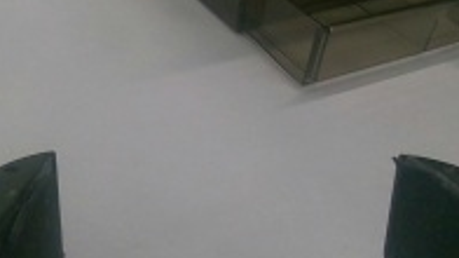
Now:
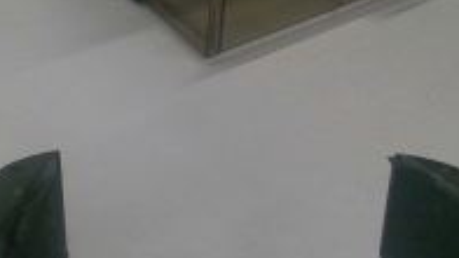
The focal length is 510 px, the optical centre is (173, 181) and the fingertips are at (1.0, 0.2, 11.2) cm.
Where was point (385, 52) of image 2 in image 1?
out of view
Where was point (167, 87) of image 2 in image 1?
[265, 109]
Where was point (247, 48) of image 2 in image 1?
[338, 80]
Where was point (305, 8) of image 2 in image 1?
[393, 49]
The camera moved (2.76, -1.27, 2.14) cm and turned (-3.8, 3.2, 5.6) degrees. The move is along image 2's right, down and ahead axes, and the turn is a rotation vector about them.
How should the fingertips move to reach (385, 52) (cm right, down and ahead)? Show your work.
Same point in image 1: out of view, so can't triangulate
Estimated depth ≈ 22.9 cm
Right of the camera = (x − centre x) × depth ÷ focal length = (385 − 173) × 22.9 ÷ 510 = 9.5 cm
Down from the camera = (y − centre y) × depth ÷ focal length = (52 − 181) × 22.9 ÷ 510 = -5.8 cm
From the fingertips = (right, down, depth) − fingertips = (9.5, -5.8, 22.9) − (1.0, 0.2, 11.2) = (8.5, -6.0, 11.7) cm
Would the fingertips close on that exact spot? no
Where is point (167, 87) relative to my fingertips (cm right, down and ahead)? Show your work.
Same point in image 1: (265, 109)
Lens distortion: small
Corrected for the turn = (265, 109) rotated by (3.8, -3.2, -5.6) degrees = (228, 68)
Shift in x = 228 − 167 = 61 px
Pixels from centre = 228 − 173 = 55 px
Depth = (focal length × move right − pixels from centre × move ahead) ÷ shift = (510 × 2.76 − 55 × 2.14) ÷ 61 = (1407.6 − 117.7) ÷ 61 = 1289.9 ÷ 61 = 21.1 cm
Right of the camera = (x − centre x) × depth ÷ focal length = (167 − 173) × 21.1 ÷ 510 = -0.2 cm
Down from the camera = (y − centre y) × depth ÷ focal length = (87 − 181) × 21.1 ÷ 510 = -3.9 cm
From the fingertips = (right, down, depth) − fingertips = (-0.2, -3.9, 21.1) − (1.0, 0.2, 11.2) = (-1.2, -4.1, 9.9) cm
Would the fingertips close on that exact spot? no
